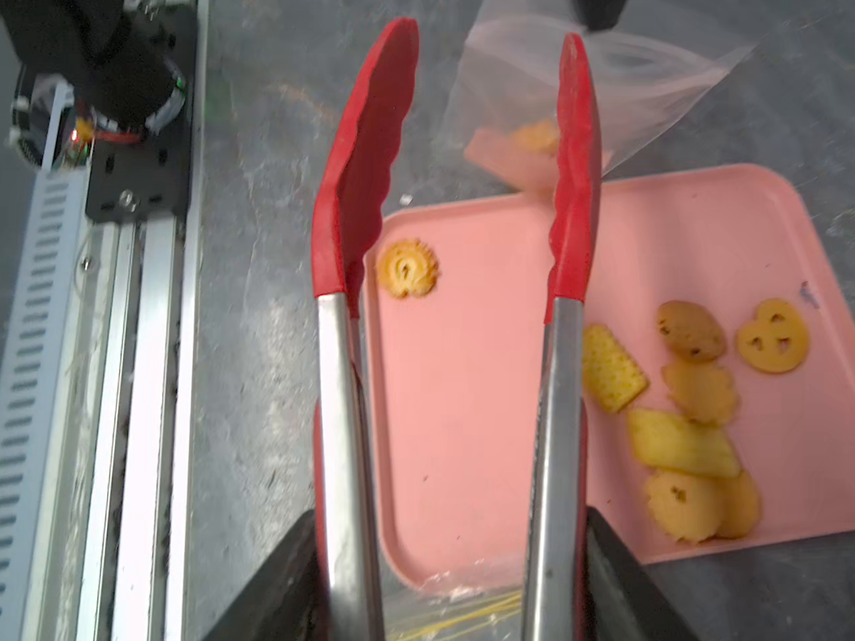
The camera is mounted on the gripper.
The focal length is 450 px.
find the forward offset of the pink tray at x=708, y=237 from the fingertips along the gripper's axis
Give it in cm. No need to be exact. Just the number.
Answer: 24
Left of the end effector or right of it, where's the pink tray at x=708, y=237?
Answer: right
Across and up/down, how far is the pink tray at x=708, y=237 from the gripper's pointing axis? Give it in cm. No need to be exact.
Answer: right by 18, then down by 2
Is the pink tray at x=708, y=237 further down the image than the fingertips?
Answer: no
